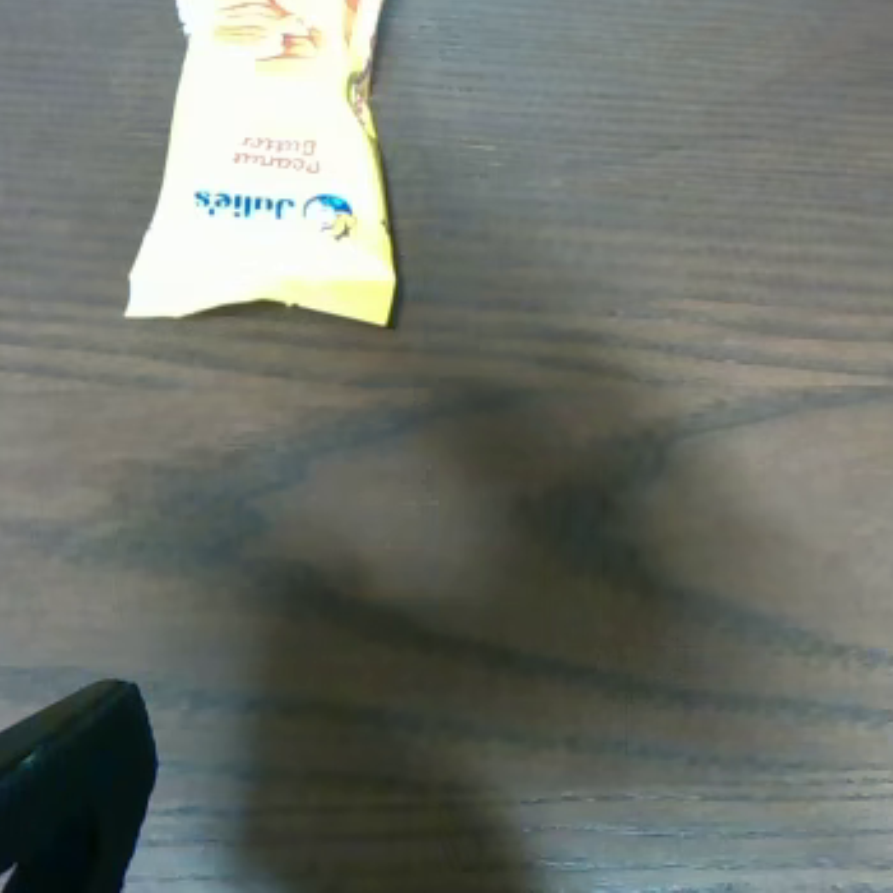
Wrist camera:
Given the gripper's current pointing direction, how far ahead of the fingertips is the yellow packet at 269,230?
roughly 137 mm
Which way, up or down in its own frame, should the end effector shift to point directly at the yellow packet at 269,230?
up
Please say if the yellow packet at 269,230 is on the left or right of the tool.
left
